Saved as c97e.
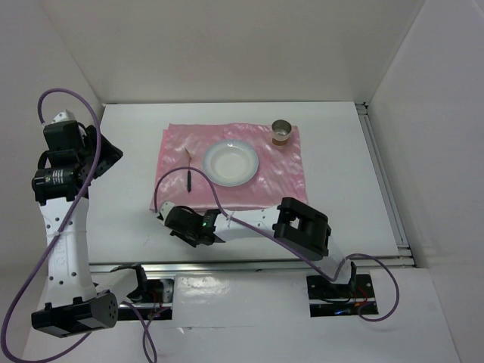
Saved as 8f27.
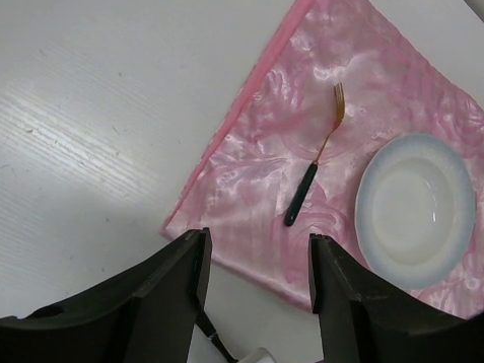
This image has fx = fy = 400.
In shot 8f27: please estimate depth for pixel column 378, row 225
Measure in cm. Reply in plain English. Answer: The picture puts pixel column 378, row 225 at a depth of 52 cm.
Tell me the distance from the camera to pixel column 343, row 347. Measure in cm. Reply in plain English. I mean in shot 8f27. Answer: The depth at pixel column 343, row 347 is 8 cm.
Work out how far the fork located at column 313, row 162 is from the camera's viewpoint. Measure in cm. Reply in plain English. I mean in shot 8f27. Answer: The estimated depth of the fork located at column 313, row 162 from the camera is 49 cm.
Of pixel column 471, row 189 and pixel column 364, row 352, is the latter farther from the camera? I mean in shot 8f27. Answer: No
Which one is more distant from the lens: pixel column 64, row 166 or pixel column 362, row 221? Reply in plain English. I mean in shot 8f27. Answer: Seen from the camera, of pixel column 64, row 166 and pixel column 362, row 221 the further one is pixel column 362, row 221.
